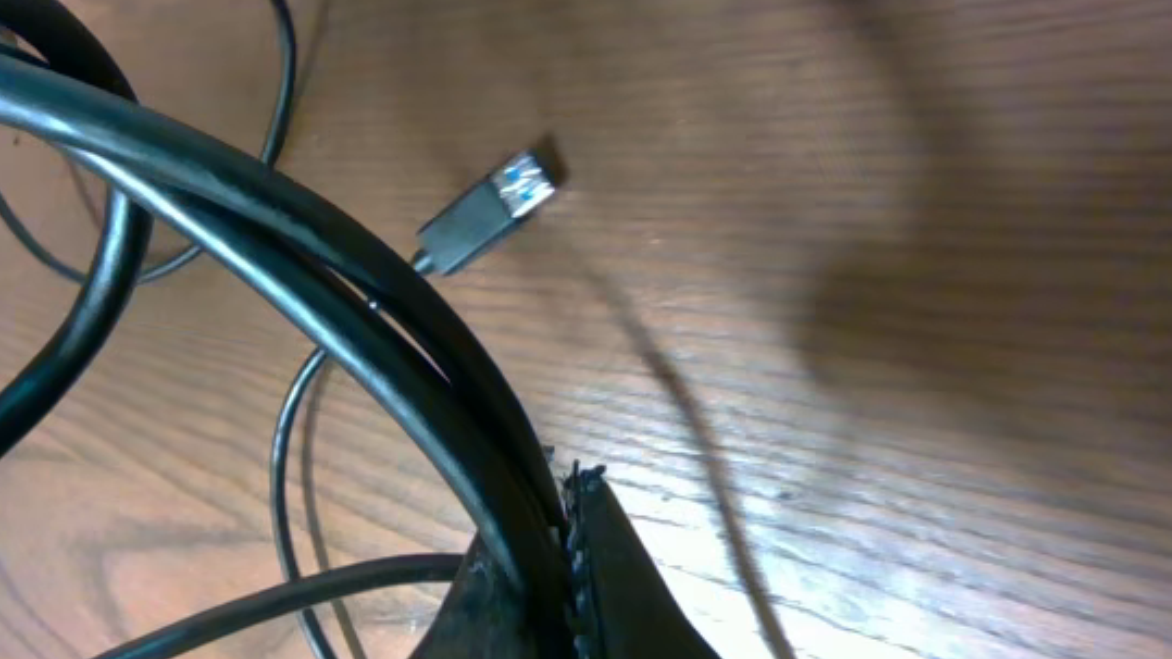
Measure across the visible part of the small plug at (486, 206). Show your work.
Actual size ≈ 1.6 cm
Edge pixels: (472, 187), (507, 234)
Apparent size = √((507 − 472)² + (234 − 187)²) = 59 px
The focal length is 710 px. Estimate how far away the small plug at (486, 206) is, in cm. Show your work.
Depth = focal length × actual size ÷ apparent size = 710 × 1.6 ÷ 59 = 19.3 cm
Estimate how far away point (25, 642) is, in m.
0.29
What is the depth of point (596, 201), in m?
0.17
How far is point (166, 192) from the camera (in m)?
0.07
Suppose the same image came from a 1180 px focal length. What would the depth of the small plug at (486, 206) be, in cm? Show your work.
Depth = focal length × actual size ÷ apparent size = 1180 × 1.6 ÷ 59 = 32.0 cm
